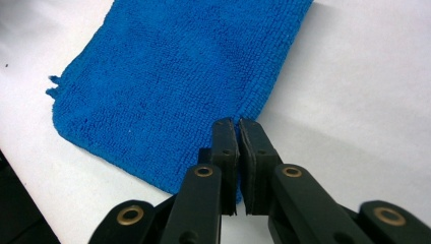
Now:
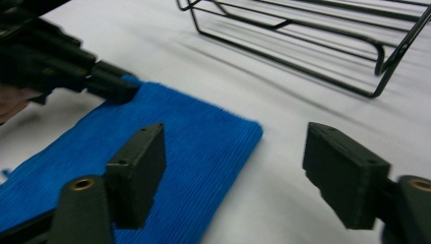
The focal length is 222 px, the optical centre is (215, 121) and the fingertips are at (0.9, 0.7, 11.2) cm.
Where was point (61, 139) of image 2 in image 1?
[95, 39]
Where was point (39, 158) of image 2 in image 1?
[80, 61]
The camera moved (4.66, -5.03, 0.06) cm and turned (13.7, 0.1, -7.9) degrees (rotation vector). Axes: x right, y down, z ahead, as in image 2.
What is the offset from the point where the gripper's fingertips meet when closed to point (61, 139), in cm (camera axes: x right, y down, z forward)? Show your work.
Match in image 1: (95, 39)
Lens distortion: small
With the camera's turn undone = (95, 39) rotated by (-13.7, -0.1, 7.9) degrees = (110, 81)
Shift in y = 81 - 139 = -58 px
Pixels from centre = 81 - 121 = -40 px
Depth = (focal length × move down - pixels from centre × move ahead) / shift = (222 × (-5.03) - (-40) × 0.06) / (-58) = (-1116.66 - (-2.4)) / (-58) = -1114.26 / (-58) = 19.2 cm
Right of the camera = (x - centre x) × depth / focal length = (61 - 215) × 19.2 / 222 = -13.3 cm
Down from the camera = (y - centre y) × depth / focal length = (139 - 121) × 19.2 / 222 = 1.6 cm
From the fingertips = (right, down, depth) - fingertips = (-13.3, 1.6, 19.2) - (0.9, 0.7, 11.2) = (-14.2, 0.9, 8.0) cm
Between the fingers? no
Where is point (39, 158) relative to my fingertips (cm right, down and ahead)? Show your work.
Match in image 1: (80, 61)
Lens distortion: small
With the camera's turn undone = (80, 61) rotated by (-13.7, -0.1, 7.9) degrees = (91, 98)
Shift in y = 98 - 158 = -60 px
Pixels from centre = 98 - 121 = -23 px
Depth = (focal length × move down - pixels from centre × move ahead) / shift = (222 × (-5.03) - (-23) × 0.06) / (-60) = (-1116.66 - (-1.38)) / (-60) = -1115.28 / (-60) = 18.6 cm
Right of the camera ≈ -14.9 cm
Down from the camera ≈ 3.1 cm
From the fingertips = (right, down, depth) - fingertips = (-14.9, 3.1, 18.6) - (0.9, 0.7, 11.2) = (-15.8, 2.4, 7.4) cm
Between the fingers? no
